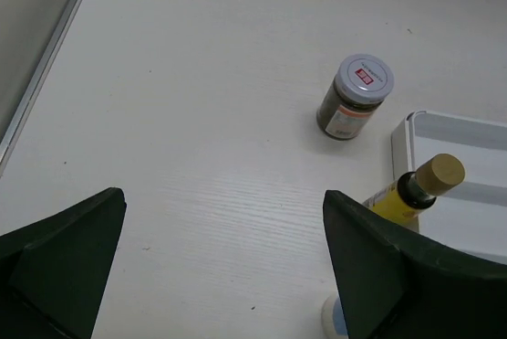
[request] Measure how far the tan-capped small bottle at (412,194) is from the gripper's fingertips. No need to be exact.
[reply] Approx. 23 cm
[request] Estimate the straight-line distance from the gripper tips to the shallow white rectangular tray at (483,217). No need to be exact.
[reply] Approx. 41 cm
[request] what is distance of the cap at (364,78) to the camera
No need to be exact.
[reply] Approx. 39 cm
